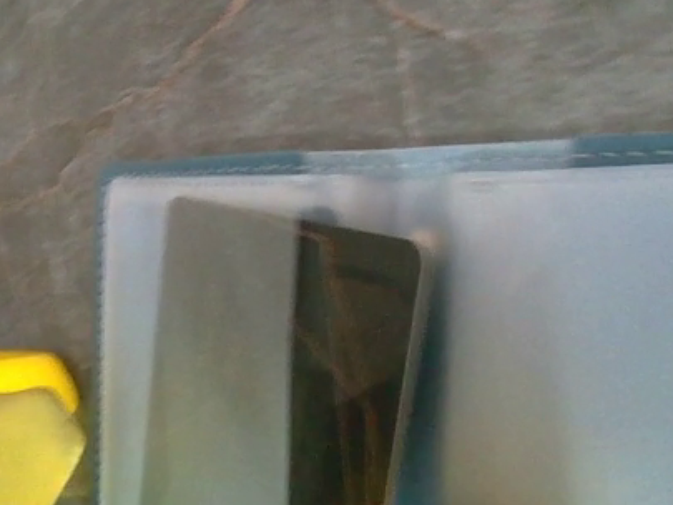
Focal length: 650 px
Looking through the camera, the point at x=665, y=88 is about 8 centimetres away.
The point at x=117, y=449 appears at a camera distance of 15 centimetres.
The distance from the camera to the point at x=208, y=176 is 13 centimetres.
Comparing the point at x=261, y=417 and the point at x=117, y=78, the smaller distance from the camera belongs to the point at x=261, y=417.
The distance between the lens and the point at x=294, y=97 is 12 centimetres.
